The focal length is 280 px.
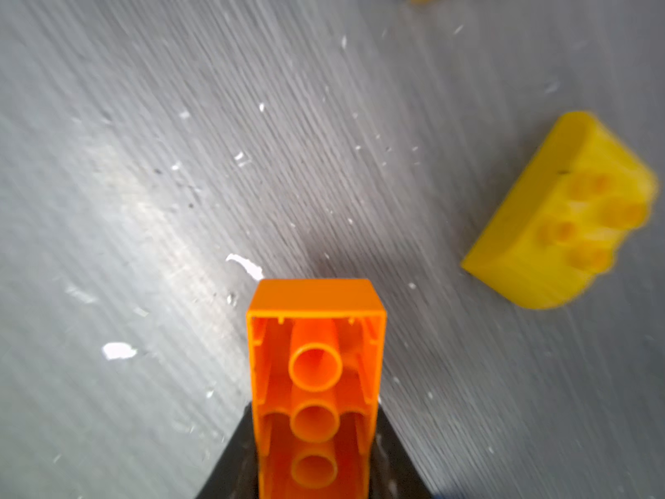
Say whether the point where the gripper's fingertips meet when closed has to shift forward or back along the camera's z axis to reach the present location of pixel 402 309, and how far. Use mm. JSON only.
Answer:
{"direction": "forward", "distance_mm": 18}

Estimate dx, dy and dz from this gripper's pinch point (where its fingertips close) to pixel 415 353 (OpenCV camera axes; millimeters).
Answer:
(39, -11, 23)

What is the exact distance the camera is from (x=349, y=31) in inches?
3.57

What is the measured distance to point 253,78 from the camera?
8.9 cm

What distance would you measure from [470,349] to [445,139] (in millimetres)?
80

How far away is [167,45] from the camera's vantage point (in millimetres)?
84

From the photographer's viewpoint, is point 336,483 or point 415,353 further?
point 415,353

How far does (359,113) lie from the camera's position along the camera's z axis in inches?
3.78

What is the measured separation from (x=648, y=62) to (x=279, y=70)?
13.0 cm

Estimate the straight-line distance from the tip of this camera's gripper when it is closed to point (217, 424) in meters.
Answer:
0.050

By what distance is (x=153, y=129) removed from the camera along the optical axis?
88 mm

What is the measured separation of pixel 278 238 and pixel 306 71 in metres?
0.053

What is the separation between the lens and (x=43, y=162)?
0.282 feet

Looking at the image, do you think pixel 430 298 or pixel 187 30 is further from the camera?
pixel 430 298

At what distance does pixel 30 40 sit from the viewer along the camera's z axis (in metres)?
0.079

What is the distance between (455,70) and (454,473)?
0.159m

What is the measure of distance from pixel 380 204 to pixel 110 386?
0.403 ft

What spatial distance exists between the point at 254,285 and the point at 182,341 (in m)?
0.035

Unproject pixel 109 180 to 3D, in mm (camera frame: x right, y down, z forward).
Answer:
(-75, -22, 90)

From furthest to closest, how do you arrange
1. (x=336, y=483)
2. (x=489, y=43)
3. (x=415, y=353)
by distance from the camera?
(x=415, y=353) → (x=489, y=43) → (x=336, y=483)

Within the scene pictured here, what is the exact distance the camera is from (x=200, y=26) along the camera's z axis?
0.278 feet

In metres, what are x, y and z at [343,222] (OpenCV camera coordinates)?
(0.004, -0.009, 0.103)

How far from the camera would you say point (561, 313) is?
0.402ft

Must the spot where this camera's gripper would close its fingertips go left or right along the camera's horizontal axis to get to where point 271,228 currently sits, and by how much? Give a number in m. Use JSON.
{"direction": "left", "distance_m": 0.018}

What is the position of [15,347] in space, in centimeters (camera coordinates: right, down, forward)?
(-11.8, 3.4, 9.6)

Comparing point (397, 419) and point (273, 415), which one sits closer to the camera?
point (273, 415)

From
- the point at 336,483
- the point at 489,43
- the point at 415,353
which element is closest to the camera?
the point at 336,483
